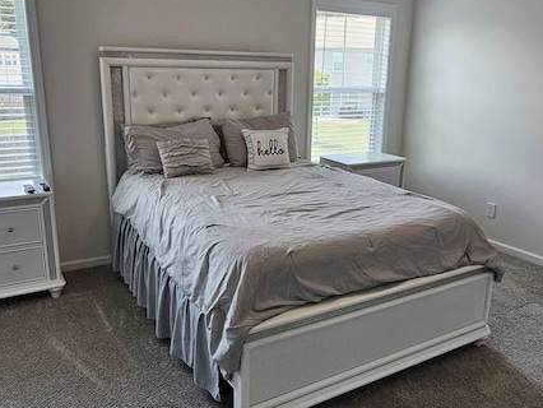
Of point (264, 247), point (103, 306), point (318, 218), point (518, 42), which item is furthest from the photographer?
point (518, 42)

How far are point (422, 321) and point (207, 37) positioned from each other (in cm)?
264

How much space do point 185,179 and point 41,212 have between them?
0.91 m

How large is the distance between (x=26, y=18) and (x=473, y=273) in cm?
318

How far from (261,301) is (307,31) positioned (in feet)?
9.75

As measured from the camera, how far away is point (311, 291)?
2079 millimetres

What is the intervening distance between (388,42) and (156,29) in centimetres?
232

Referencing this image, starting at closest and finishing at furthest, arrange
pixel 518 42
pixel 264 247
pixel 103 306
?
pixel 264 247
pixel 103 306
pixel 518 42

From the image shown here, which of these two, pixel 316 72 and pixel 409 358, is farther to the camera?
pixel 316 72

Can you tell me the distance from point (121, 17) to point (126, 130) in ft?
2.67

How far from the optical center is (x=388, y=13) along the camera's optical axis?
458cm

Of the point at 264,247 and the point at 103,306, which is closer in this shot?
the point at 264,247

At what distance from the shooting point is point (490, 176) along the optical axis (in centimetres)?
423

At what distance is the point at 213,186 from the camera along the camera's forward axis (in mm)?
2986

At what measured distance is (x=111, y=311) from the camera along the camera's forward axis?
10.1 feet

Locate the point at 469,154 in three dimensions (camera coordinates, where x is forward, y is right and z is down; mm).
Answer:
(4388, 1823, -452)

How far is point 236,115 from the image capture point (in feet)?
13.1

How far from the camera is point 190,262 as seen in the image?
7.37ft

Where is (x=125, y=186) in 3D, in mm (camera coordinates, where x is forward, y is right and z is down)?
(3325, -999, -119)

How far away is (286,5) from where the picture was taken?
4.05 meters

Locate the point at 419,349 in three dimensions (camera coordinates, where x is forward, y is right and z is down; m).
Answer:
(2.50, 0.77, 0.76)

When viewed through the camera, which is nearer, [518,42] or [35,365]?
[35,365]

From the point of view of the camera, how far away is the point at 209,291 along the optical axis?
2.05 meters
